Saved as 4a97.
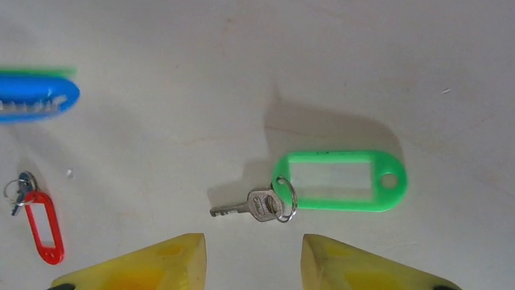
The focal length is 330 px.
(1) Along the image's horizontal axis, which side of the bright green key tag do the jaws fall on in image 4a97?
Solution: Left
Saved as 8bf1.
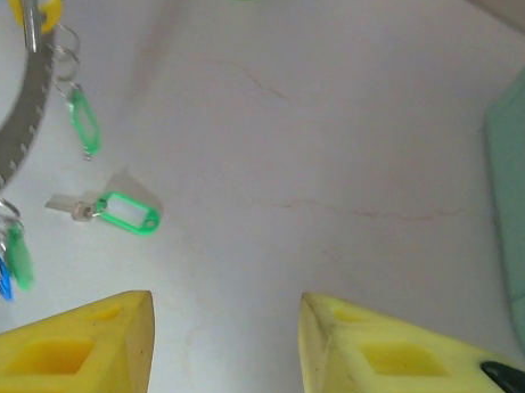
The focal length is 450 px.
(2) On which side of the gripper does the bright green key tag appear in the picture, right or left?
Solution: Left
